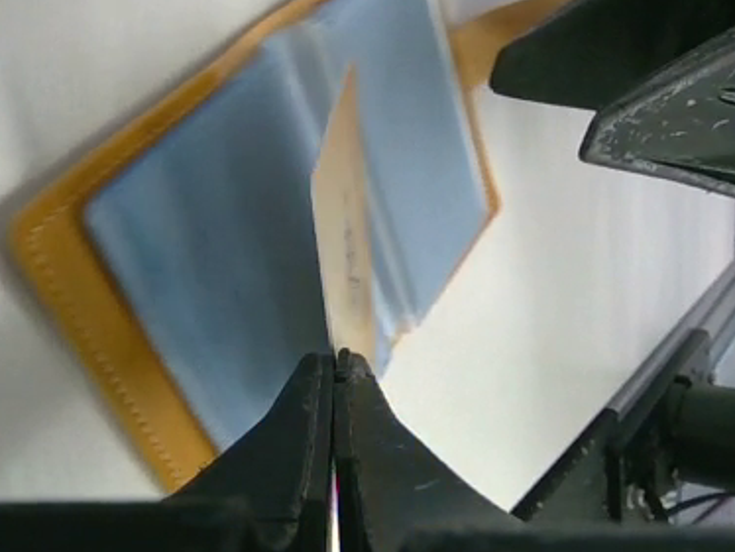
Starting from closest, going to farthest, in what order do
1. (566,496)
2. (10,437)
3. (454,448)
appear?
(10,437) → (454,448) → (566,496)

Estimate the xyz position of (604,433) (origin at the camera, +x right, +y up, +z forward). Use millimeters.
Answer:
(125, -83, 413)

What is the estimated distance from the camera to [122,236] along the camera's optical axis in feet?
0.470

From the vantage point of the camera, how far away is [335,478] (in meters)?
0.088

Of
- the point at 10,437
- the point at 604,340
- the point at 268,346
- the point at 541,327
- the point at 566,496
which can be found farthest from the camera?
the point at 604,340

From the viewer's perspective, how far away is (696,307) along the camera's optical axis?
1.896 feet

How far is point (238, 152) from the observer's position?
0.547 ft

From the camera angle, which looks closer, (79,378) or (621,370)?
(79,378)

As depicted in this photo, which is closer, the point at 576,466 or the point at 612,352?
the point at 576,466

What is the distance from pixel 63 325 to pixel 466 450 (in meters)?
0.183

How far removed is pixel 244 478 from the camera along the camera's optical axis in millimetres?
85

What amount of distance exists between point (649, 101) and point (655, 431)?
1.047ft

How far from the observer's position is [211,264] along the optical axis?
0.533 ft

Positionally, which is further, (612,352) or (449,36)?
(612,352)

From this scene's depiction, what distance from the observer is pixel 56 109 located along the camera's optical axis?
0.451ft

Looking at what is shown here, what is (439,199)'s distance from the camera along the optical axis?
0.781 feet

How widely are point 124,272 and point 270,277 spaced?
0.041 metres

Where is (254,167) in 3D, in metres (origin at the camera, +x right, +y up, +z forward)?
(-0.025, 0.024, 0.171)

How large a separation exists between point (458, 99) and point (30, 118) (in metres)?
0.144

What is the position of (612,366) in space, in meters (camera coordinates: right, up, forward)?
(0.132, -0.049, 0.423)

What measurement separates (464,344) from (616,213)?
0.556ft

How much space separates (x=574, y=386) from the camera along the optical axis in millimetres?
377

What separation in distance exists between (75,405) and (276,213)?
0.203 feet
